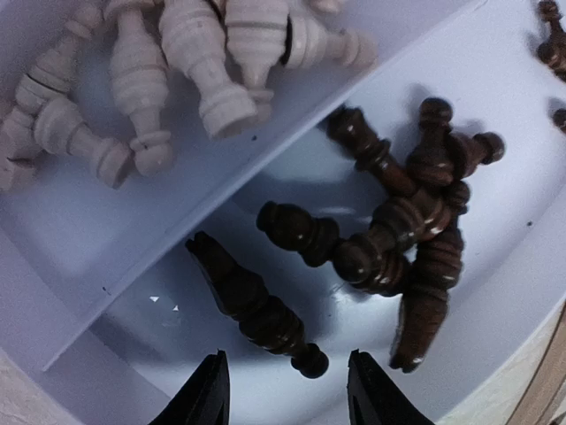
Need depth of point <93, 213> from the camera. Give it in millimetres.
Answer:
89 millimetres
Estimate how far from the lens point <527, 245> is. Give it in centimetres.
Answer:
10.8 centimetres
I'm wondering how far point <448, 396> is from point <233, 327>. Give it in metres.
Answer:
0.082 metres
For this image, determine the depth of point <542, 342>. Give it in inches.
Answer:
5.4 inches
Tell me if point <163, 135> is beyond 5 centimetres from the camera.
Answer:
yes
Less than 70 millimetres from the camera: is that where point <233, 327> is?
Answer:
no
